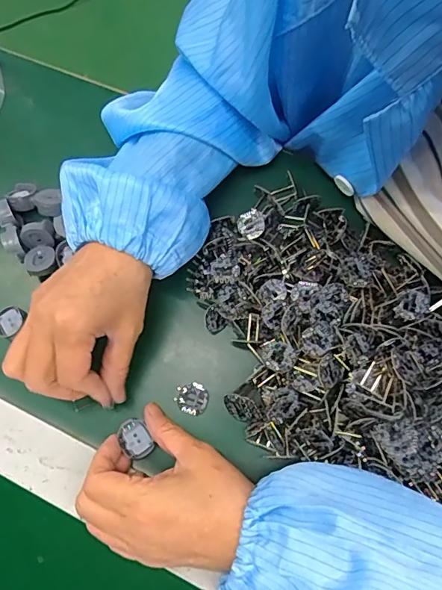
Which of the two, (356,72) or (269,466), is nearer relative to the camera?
(356,72)

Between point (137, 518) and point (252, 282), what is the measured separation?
18.5 cm

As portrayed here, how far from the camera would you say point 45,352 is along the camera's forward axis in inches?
11.94

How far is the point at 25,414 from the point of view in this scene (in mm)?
363

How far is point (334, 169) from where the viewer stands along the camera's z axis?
14.56 inches

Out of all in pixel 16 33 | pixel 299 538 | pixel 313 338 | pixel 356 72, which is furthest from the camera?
pixel 16 33

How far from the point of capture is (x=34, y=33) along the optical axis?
1.39 m

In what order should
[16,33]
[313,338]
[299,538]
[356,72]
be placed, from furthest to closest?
1. [16,33]
2. [313,338]
3. [356,72]
4. [299,538]

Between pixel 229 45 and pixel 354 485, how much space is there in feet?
1.00

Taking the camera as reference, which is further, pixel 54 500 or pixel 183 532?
pixel 54 500

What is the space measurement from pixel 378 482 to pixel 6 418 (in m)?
0.28

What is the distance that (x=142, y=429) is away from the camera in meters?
0.35

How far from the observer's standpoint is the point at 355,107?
29.7cm

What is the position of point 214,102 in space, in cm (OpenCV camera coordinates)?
(-0.5, -15.1, 35.8)

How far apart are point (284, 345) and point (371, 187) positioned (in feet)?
0.44

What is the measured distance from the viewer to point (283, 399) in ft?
1.07

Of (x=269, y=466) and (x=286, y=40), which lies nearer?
(x=286, y=40)

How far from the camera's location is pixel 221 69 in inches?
12.99

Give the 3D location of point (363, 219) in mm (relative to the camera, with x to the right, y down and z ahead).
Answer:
(118, -62, 377)

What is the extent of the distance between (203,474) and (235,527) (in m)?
0.04

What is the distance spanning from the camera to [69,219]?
13.10 inches

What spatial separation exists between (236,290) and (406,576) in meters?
0.21

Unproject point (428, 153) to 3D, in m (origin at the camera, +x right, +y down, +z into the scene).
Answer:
(0.137, -0.093, 0.299)
